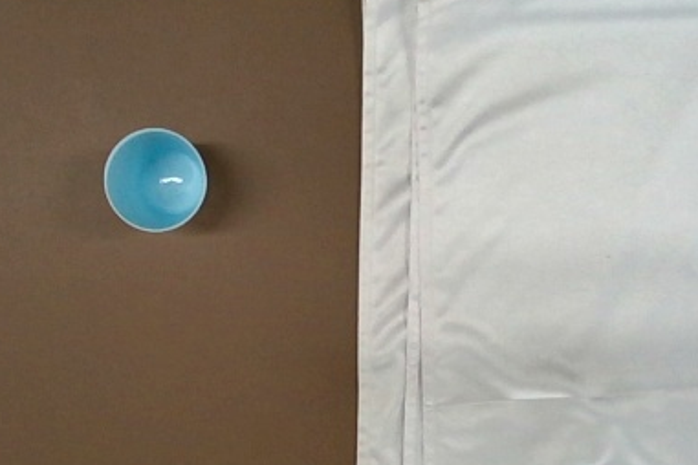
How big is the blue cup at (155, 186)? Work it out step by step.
Physical size ~ 7.9 cm
Edges: (155, 129), (155, 231)
Apparent size = 231 - 129 = 102 px
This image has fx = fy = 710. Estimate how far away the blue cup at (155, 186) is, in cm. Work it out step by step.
Depth = focal length * physical size / apparent size = 710 * 7.9 / 102 = 55.0 cm
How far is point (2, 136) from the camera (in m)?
0.609
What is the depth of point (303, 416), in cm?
62.5
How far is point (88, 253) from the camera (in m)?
0.617
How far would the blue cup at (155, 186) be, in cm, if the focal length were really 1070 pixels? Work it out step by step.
Depth = focal length * physical size / apparent size = 1070 * 7.9 / 102 = 82.9 cm
